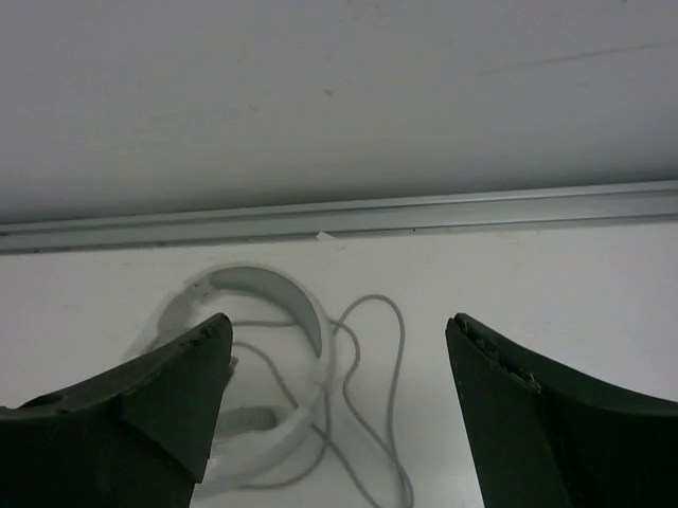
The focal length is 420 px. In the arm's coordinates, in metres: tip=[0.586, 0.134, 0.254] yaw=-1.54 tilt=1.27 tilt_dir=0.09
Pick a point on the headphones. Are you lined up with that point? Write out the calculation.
Headphones: pixel (255, 438)
Where the gripper would land if lowered vertically: (393, 397)
Error right in the image ≈ -0.133 m
Error up in the image ≈ -0.034 m
Image right, in the arm's axes = (cos(yaw), sin(yaw)) = (cos(-1.54), sin(-1.54)) = (0.031, -1.000)
Image up, in the arm's axes = (-sin(yaw), cos(yaw)) = (1.000, 0.031)
Move = error right * image right + error up * image up = -0.133 * (0.031, -1.000) + (-0.034) * (1.000, 0.031) = (-0.038, 0.132) m
New position = tip + move = (0.586, 0.134) + (-0.038, 0.132) = (0.548, 0.266) m
Distance to move = sqrt((-0.038)^2 + 0.132^2) = 0.137 m
Lined up (within 0.02 m)? 0.137 >= 0.02, so no
